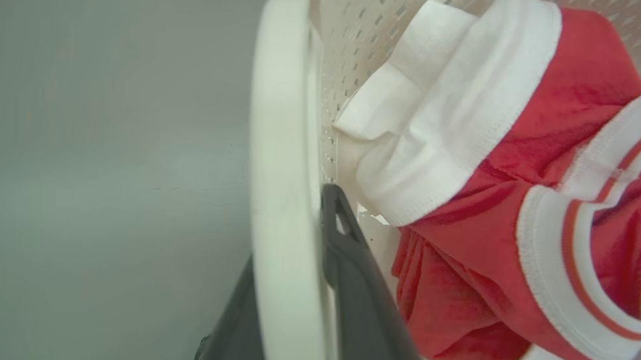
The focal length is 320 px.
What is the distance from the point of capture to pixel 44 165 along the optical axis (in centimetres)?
33.9

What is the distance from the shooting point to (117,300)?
0.342 m

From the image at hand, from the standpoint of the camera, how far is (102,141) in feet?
1.137

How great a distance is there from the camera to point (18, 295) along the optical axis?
1.081 feet

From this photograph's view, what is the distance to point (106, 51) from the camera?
0.349 meters

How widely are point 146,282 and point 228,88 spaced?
23.9 cm

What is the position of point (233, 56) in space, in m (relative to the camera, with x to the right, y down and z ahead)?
(-0.100, -0.144, 0.369)

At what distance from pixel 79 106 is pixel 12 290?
21.8cm

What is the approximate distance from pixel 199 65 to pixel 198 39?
0.031 m

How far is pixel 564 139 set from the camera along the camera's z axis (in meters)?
0.142

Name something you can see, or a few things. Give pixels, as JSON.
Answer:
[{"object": "white side handle", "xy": [282, 130]}]

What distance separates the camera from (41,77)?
1.114ft

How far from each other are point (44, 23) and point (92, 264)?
277 mm

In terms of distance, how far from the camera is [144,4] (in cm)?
35.5

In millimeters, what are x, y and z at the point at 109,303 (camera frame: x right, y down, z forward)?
(-234, 138, 341)
